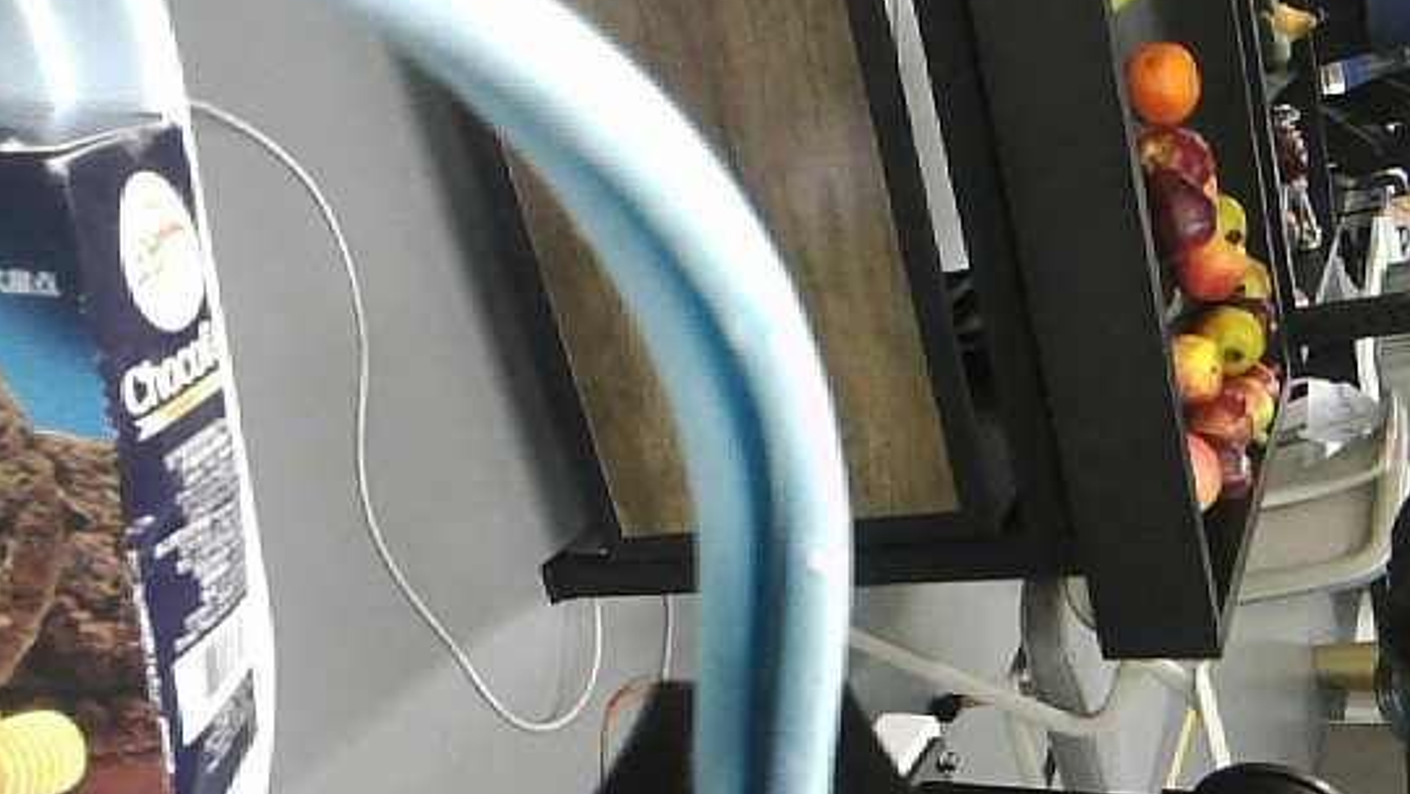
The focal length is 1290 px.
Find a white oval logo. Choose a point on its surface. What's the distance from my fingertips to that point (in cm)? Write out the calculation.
Where the fingertips would meet: at (758, 767), depth: about 12.0 cm
White oval logo: at (163, 265), depth: about 19.1 cm
Ahead = object depth - fingertip depth = 19.1 - 12.0 = 7.1 cm
Right of the fingertips: about -8.8 cm
Down from the fingertips: about -5.7 cm
Straight-line distance = sqrt(ahead^2 + right^2 + down^2) = sqrt(7.1^2 + (-8.8)^2 + (-5.7)^2) = 12.7 cm
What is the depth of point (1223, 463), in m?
1.269
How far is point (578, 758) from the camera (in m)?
1.576
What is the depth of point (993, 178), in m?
1.078
